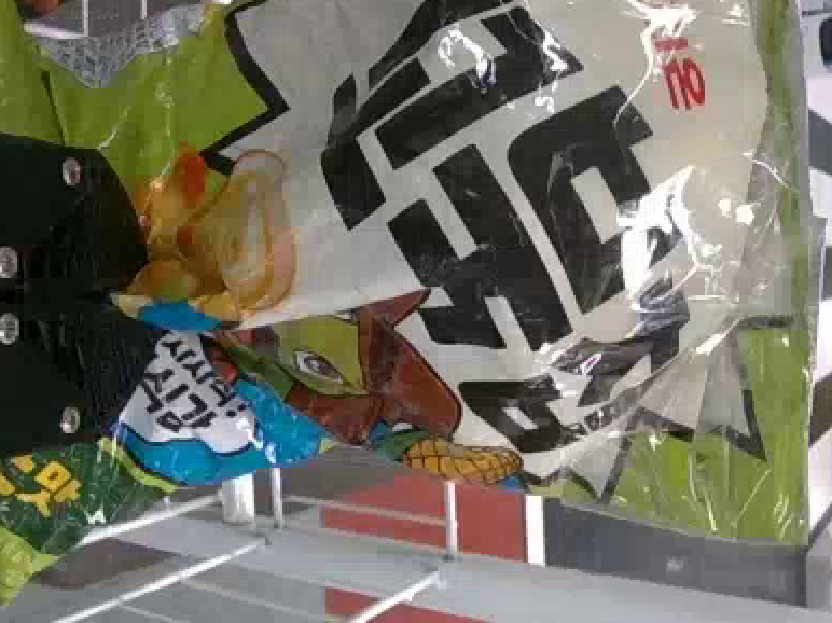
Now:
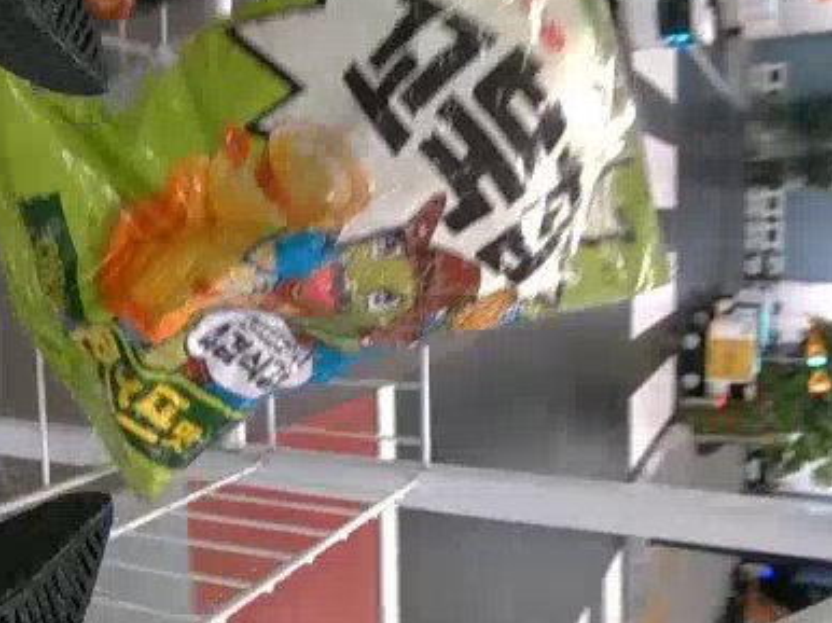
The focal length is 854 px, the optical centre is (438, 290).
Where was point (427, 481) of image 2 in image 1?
[448, 576]
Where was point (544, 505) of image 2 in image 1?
[594, 619]
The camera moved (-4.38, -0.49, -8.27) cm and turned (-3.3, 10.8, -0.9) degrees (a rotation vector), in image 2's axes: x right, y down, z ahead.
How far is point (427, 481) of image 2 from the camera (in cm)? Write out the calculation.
Same point in image 1: (448, 576)
Lens distortion: small
With the camera's turn undone = (448, 576) rotated by (3.3, -10.8, 0.9) degrees = (283, 525)
Parallax in x = 283 − 427 = -144 px
Pixels from centre = 283 − 438 = -155 px
Depth = (focal length × move right − pixels from centre × move ahead) ÷ parallax = (854 × (-4.38) − (-155) × (-8.27)) ÷ (-144) = (-3740.52 − 1281.85) ÷ (-144) = -5022.37 ÷ (-144) = 34.9 cm
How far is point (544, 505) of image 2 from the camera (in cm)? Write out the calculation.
Same point in image 1: (594, 619)
Lens distortion: small
With the camera's turn undone = (594, 619) rotated by (3.3, -10.8, 0.9) degrees = (425, 560)
Parallax in x = 425 − 544 = -119 px
Pixels from centre = 425 − 438 = -13 px
Depth = (focal length × move right − pixels from centre × move ahead) ÷ parallax = (854 × (-4.38) − (-13) × (-8.27)) ÷ (-119) = (-3740.52 − 107.51) ÷ (-119) = -3848.03 ÷ (-119) = 32.3 cm
